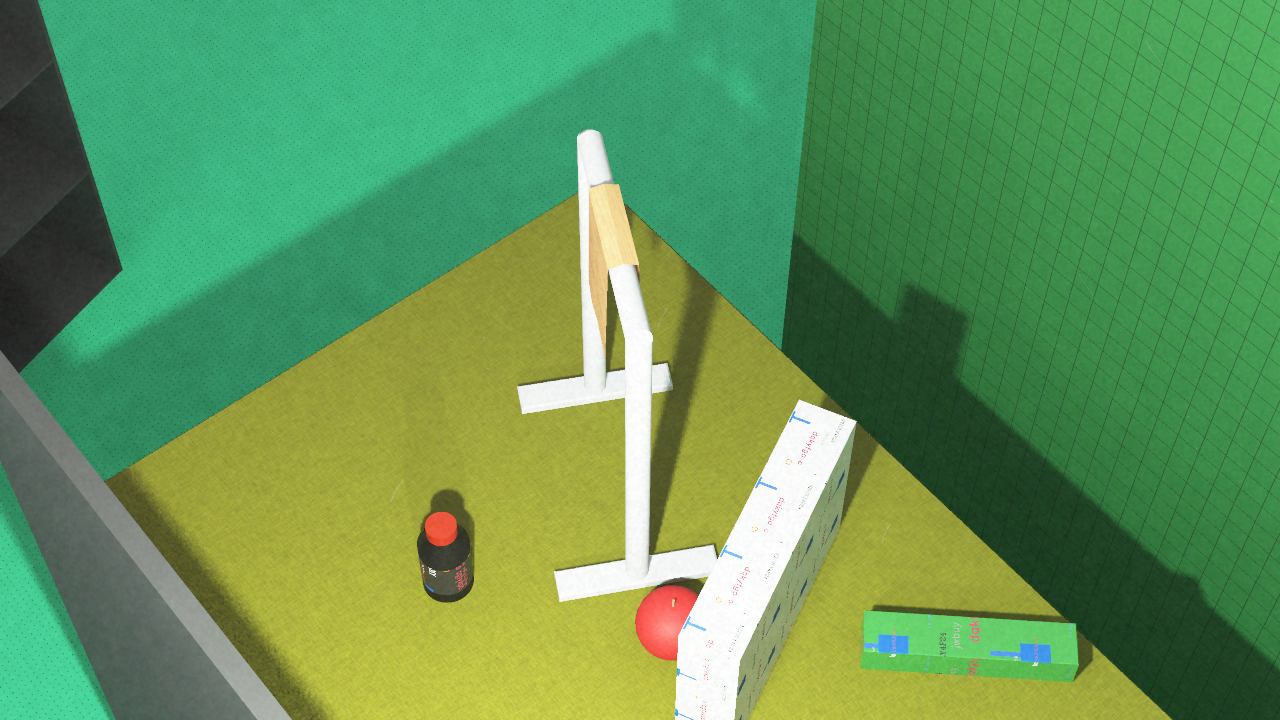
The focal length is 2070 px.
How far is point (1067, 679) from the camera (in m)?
1.966
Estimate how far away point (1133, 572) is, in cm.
252.6
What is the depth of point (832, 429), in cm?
191.1
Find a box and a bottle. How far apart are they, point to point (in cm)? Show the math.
Box: at (969, 646), depth ≈ 195.1 cm
Bottle: at (445, 558), depth ≈ 195.7 cm
Offset across the image ≈ 50.2 cm
Depth offset = 195.7 - 195.1 = 0.6 cm
Total distance = √(offset across the image² + depth offset²) = √(50.2² + 0.6²) = 50.2 cm
